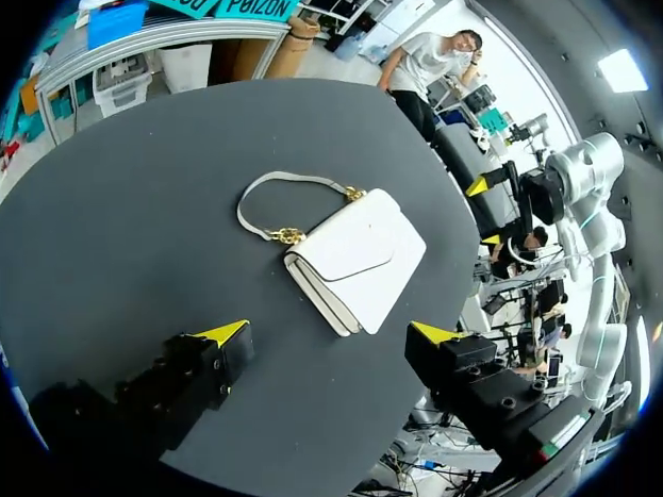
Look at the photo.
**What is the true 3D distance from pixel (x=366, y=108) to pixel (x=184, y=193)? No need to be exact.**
About 55 centimeters.

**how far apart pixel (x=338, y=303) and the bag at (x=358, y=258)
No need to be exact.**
Around 6 centimeters.

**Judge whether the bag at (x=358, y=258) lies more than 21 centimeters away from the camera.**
yes

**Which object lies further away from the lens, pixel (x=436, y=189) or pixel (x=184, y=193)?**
The farther one is pixel (x=436, y=189).

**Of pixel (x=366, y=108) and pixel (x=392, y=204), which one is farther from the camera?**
I'd go with pixel (x=366, y=108).

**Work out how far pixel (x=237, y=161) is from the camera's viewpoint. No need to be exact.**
Pixel (x=237, y=161) sits about 29 centimeters away.

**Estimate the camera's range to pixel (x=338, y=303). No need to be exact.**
Maybe 25 centimeters.

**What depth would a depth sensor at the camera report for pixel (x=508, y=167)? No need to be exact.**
I'd estimate 27 centimeters.

